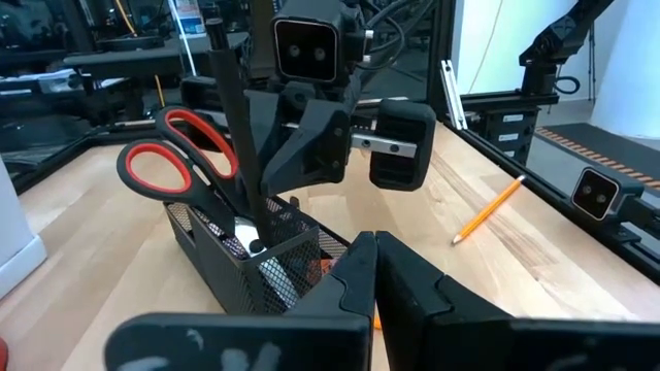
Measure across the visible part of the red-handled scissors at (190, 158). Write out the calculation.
Actual span ~ 6.5 cm
Edges: (172, 201), (207, 122)
Span in the image = sqrt((207 - 172)**2 + (201 - 122)**2) = 86 px
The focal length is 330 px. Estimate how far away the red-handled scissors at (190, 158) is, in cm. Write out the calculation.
Depth = focal length * actual span / span in the image = 330 * 6.5 / 86 = 24.9 cm
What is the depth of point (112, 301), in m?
0.30
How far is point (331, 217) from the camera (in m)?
0.40
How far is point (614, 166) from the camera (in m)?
2.35
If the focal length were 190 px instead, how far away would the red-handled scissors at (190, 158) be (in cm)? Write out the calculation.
Depth = focal length * actual span / span in the image = 190 * 6.5 / 86 = 14.4 cm
